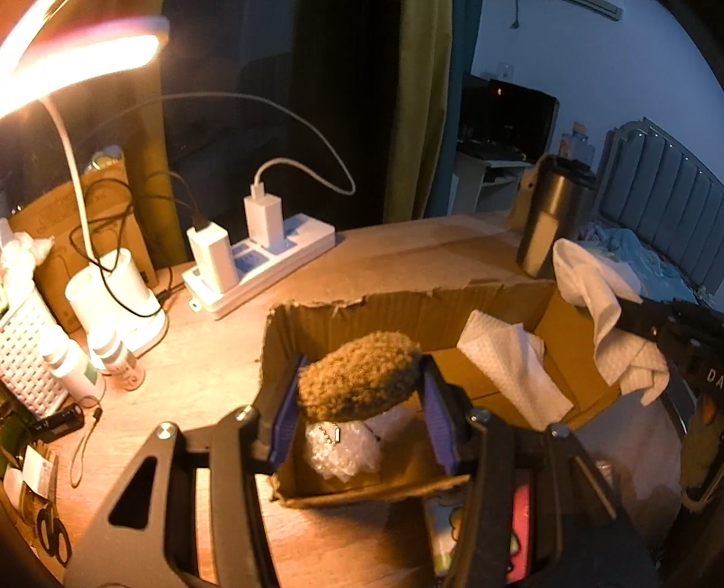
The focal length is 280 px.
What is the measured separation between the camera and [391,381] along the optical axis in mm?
97

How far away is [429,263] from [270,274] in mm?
196

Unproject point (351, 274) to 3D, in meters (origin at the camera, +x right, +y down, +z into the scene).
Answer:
(-0.009, -0.021, 0.323)

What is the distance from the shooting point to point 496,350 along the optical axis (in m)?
0.195

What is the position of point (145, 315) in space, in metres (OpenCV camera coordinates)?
(-0.210, 0.023, 0.213)

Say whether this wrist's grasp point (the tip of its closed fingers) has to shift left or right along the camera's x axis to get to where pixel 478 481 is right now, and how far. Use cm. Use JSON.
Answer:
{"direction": "right", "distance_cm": 2.9}

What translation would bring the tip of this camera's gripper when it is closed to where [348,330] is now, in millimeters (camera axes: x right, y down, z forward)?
(-8, -7, 73)

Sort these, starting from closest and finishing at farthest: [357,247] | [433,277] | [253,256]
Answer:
1. [253,256]
2. [433,277]
3. [357,247]

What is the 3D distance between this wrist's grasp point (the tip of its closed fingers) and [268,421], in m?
0.063

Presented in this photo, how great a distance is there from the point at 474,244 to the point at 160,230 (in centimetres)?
47.5

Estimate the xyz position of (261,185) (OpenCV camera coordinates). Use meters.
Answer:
(-0.110, -0.121, 0.283)

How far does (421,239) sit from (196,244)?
0.973 feet

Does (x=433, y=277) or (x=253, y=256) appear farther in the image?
(x=433, y=277)

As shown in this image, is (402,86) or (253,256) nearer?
(253,256)

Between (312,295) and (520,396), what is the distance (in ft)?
0.731

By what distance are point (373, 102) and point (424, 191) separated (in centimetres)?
35.3

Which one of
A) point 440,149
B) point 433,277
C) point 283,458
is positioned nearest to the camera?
point 283,458

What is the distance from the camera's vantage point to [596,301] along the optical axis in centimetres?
12.3

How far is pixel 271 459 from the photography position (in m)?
0.064

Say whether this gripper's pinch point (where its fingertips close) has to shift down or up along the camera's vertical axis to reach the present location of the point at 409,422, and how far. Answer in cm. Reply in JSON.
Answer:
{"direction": "down", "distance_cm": 6.0}

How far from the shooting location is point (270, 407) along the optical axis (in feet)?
0.266

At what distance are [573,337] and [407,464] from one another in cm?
18.9

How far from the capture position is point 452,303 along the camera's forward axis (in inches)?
8.20

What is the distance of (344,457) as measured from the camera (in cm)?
13.5

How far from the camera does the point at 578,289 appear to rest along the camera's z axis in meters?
0.136

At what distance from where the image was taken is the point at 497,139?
1.340 meters

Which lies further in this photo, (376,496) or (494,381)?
(494,381)
